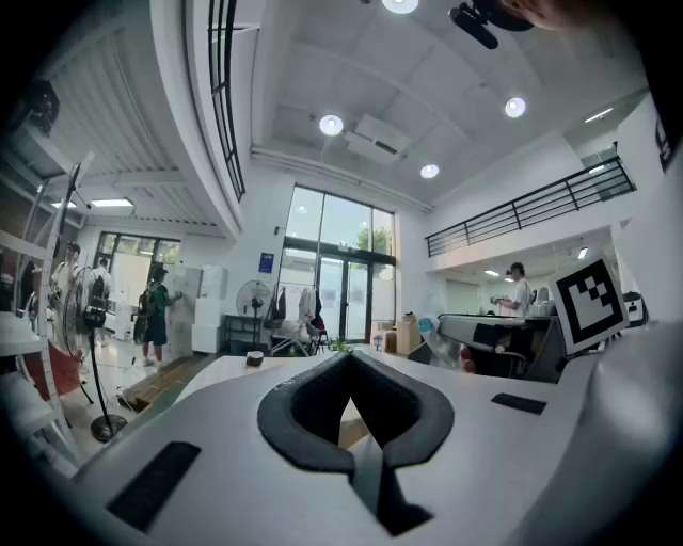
Q: Which is nearest the camera out of the spot at <379, 330> and the spot at <265, 317>?
[A] the spot at <265, 317>
[B] the spot at <379, 330>
A: A
Q: please estimate depth for the spot at <253, 150>
[A] 3.24 m
[B] 8.21 m
[C] 5.16 m
A: A
Q: Depth comparison between the spot at <412, 253> and the spot at <270, 302>: which is farther?
[A] the spot at <270, 302>
[B] the spot at <412, 253>
A: B
Q: What's the depth to the spot at <320, 261>?
[A] 4.26 m
[B] 2.80 m
A: A
Q: Distance, the spot at <253, 150> to the spot at <265, 317>?
[A] 1.64 m
[B] 1.03 m
[C] 4.14 m
[D] 2.61 m
A: C
Q: how far away is the spot at <379, 330> from the spot at <270, 302>
[A] 2.65 m
[B] 5.14 m
A: A
Q: Quick check: how far is the spot at <412, 253> from the spot at <320, 261>?
[A] 10.89 m
[B] 1.63 m
[C] 3.07 m
[D] 5.78 m
A: C
